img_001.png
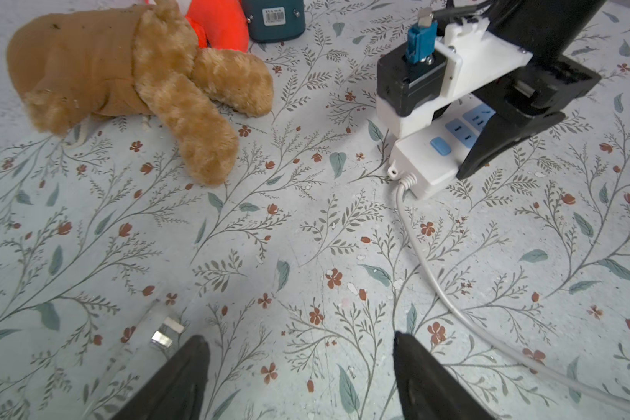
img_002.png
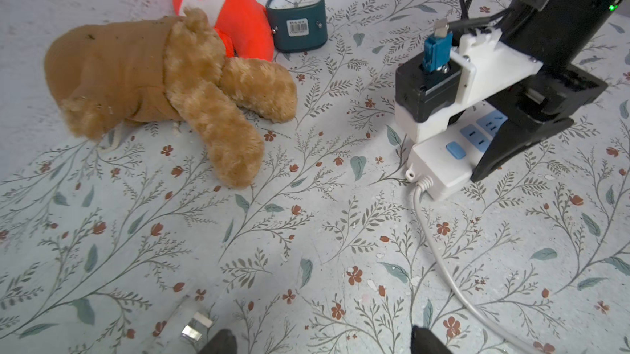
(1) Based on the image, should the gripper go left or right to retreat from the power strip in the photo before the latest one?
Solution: Left
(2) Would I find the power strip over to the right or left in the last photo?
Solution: Right
